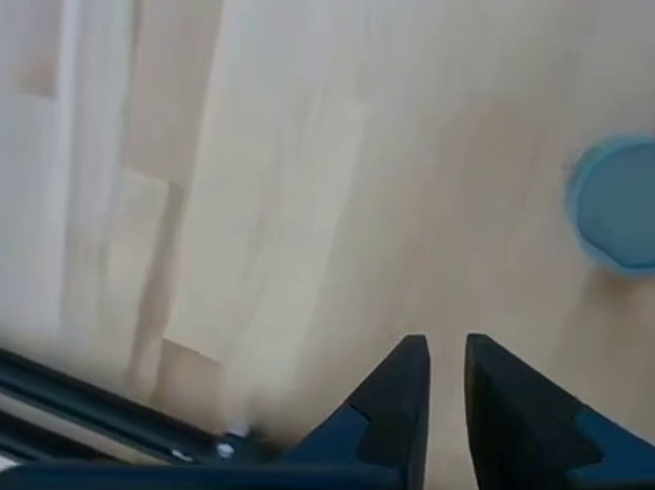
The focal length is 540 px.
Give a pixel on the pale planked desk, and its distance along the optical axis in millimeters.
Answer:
(270, 156), 321 millimeters

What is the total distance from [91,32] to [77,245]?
5.25 inches

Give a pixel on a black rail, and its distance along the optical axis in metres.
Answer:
(15, 370), 0.411 metres

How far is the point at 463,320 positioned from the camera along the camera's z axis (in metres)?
0.311

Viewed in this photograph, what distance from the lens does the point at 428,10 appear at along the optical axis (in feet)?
0.901

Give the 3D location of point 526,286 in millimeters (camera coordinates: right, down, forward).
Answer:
(113, 24, 294)

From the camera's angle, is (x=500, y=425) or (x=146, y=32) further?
(x=146, y=32)

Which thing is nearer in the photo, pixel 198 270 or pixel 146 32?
pixel 146 32

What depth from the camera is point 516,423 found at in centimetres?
6.9

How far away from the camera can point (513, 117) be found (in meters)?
0.275

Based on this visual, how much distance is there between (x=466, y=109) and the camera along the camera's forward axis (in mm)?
281

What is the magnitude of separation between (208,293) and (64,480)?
32.6 cm

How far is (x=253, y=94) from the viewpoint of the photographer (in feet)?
1.031

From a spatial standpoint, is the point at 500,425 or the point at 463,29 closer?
the point at 500,425

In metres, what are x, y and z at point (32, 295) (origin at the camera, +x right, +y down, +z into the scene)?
(-0.203, 0.035, 0.400)

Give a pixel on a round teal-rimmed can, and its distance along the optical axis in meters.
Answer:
(640,204), 0.240 meters

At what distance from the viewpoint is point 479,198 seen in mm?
290

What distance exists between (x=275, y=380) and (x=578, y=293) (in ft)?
0.649

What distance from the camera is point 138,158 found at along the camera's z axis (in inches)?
13.65

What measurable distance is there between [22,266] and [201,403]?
0.507 feet
